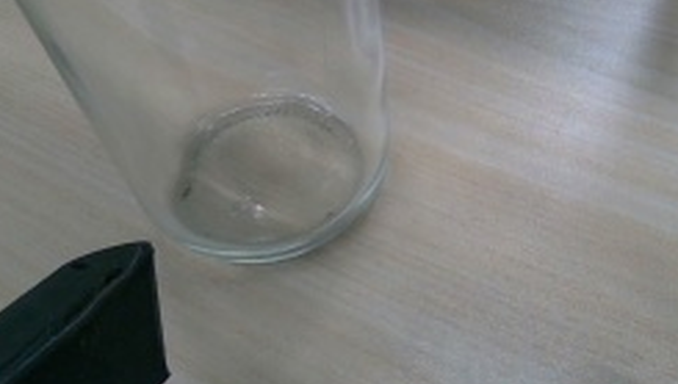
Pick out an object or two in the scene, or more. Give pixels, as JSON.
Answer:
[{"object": "jar", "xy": [250, 70]}]

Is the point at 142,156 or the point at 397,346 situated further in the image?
the point at 142,156

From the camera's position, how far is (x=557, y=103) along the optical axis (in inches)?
6.39

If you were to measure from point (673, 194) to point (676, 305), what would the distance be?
3.1 cm

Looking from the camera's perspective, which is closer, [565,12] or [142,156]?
[142,156]

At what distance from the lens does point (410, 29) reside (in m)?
0.191

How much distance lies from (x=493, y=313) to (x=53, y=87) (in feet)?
0.491

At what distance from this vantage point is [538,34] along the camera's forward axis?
181 mm

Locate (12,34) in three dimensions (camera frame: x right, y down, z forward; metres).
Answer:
(-0.110, -0.053, 0.213)

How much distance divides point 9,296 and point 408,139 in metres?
0.104

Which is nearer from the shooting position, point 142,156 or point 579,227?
point 579,227

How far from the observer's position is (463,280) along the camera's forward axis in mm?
132

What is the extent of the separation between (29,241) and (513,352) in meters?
0.120

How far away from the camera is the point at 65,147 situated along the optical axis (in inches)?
6.87

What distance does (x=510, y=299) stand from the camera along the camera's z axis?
0.418ft

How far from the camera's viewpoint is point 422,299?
13.0cm

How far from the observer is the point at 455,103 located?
16.7 cm

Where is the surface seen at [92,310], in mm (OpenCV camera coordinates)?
(-29, 14, 72)
